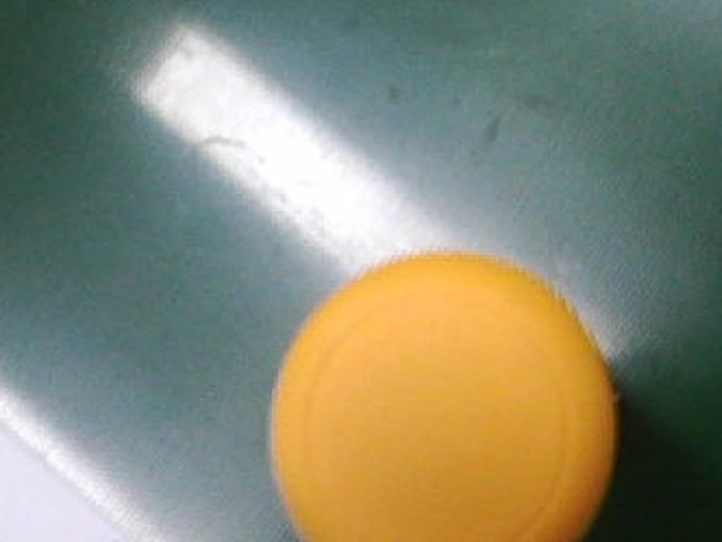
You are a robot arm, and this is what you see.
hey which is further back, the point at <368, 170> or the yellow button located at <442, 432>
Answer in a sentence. For the point at <368, 170> versus the yellow button located at <442, 432>, the deeper object is the point at <368, 170>.
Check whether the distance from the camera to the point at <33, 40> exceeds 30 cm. no
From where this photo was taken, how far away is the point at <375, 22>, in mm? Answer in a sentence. In this image, the depth of the point at <375, 22> is roughly 197 mm.
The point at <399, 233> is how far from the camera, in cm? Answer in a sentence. From the lens, the point at <399, 233> is about 19.2 cm away.
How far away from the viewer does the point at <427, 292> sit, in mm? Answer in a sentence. The point at <427, 292> appears at a camera distance of 116 mm.
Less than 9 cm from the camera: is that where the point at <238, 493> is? no
